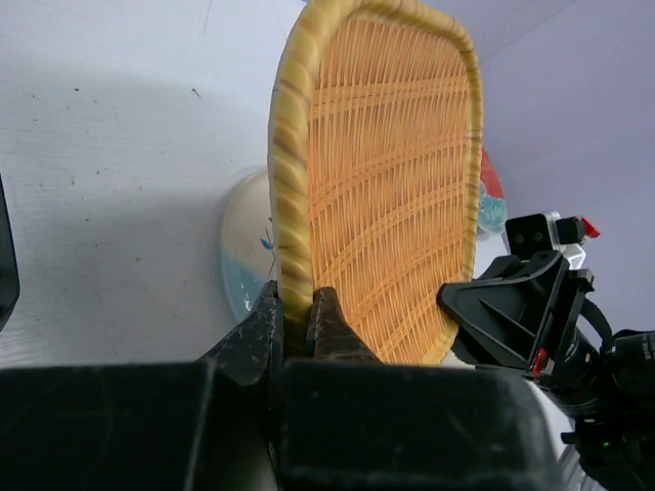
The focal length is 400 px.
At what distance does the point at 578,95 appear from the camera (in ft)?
2.298

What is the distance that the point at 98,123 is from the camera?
0.279 metres

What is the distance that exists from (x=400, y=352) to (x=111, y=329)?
17.5cm

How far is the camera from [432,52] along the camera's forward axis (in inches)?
7.80

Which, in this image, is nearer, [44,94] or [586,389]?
[44,94]

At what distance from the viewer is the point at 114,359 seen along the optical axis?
0.241 metres

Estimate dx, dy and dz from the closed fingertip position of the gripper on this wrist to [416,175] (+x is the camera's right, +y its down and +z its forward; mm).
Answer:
(58, -57, 71)

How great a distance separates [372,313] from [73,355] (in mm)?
171

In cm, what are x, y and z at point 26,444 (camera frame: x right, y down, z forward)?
(-2.2, 1.5, 3.0)

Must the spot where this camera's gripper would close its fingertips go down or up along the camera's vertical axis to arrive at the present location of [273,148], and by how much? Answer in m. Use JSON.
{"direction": "up", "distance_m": 0.045}

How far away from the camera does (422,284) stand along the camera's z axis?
0.811ft

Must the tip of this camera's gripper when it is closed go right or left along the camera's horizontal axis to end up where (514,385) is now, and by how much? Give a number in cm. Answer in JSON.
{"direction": "right", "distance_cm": 2.1}

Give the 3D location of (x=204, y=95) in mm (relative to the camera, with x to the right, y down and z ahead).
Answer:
(-102, -136, 353)

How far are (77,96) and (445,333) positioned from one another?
0.981 feet

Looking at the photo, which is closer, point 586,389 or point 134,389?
point 134,389

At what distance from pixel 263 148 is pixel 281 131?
28.2 centimetres

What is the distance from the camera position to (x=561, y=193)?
0.727m

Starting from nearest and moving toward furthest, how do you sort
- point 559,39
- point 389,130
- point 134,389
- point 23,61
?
point 134,389 → point 389,130 → point 23,61 → point 559,39

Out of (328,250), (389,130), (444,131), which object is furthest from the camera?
(444,131)

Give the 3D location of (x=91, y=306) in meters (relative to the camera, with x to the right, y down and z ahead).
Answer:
(-0.138, 0.035, 0.241)

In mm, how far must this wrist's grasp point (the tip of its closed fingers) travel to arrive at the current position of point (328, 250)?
20

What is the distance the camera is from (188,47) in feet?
1.176

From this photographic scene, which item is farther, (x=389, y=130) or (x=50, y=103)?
(x=50, y=103)

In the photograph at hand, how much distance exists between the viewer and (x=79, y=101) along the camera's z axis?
10.78 inches

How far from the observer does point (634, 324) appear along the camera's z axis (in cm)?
66.9

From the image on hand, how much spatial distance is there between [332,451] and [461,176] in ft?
0.850

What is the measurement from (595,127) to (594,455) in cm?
57.7
